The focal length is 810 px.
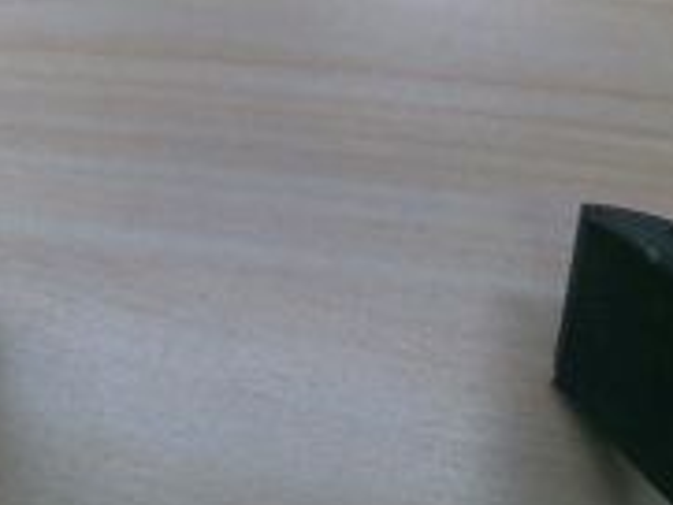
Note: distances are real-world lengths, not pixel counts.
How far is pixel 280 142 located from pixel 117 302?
0.034 metres

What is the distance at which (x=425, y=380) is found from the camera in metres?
0.108

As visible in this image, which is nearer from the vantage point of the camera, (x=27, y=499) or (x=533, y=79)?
(x=27, y=499)

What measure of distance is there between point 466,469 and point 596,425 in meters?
0.017

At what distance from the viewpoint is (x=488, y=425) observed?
10.7 centimetres

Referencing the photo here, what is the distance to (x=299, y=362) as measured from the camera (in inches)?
4.18

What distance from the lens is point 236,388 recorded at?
0.338 feet

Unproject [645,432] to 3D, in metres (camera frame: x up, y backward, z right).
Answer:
(-0.017, -0.086, 0.029)

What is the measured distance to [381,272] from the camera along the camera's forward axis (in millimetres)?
114

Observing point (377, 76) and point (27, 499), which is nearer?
point (27, 499)

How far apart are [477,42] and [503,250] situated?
37 mm

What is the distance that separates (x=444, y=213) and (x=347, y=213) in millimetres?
14

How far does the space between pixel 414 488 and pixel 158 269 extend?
0.139 feet

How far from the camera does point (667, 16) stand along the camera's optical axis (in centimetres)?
14.3

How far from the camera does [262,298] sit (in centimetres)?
10.9

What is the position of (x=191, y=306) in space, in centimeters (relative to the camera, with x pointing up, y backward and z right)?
(-0.7, -10.7, -1.9)

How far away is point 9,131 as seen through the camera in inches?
4.45

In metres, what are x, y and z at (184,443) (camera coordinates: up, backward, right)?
(-0.023, -0.099, -0.019)

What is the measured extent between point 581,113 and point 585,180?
0.012 metres

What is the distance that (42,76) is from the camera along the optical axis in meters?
0.118
